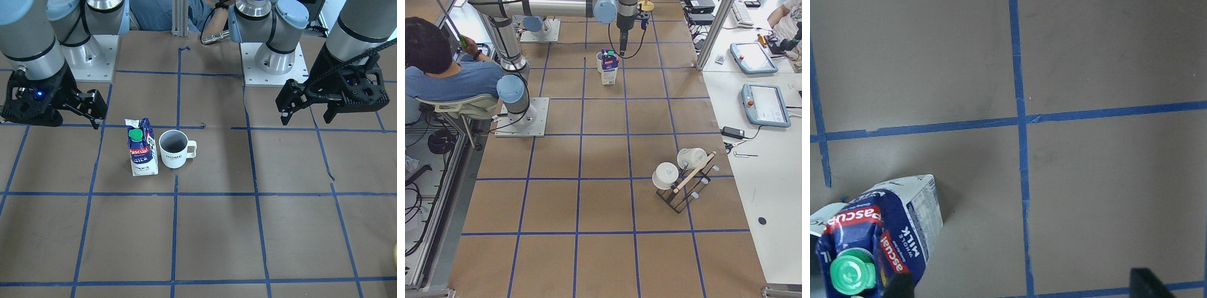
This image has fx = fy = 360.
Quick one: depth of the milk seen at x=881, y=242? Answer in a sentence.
From the look of it, the milk seen at x=881, y=242 is 10.6 inches from the camera.

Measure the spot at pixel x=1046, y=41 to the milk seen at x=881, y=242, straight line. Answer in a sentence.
The spot at pixel x=1046, y=41 and the milk seen at x=881, y=242 sit about 11.2 inches from each other.

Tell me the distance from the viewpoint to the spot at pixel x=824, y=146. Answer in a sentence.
The camera sees the spot at pixel x=824, y=146 at a depth of 16.7 inches.

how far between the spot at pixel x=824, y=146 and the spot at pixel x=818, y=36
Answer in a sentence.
The vector from the spot at pixel x=824, y=146 to the spot at pixel x=818, y=36 has a length of 5.1 inches.

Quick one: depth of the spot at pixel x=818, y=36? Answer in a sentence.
Measured from the camera, the spot at pixel x=818, y=36 is 15.8 inches away.

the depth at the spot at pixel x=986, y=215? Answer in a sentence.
The distance between the lens and the spot at pixel x=986, y=215 is 17.7 inches.

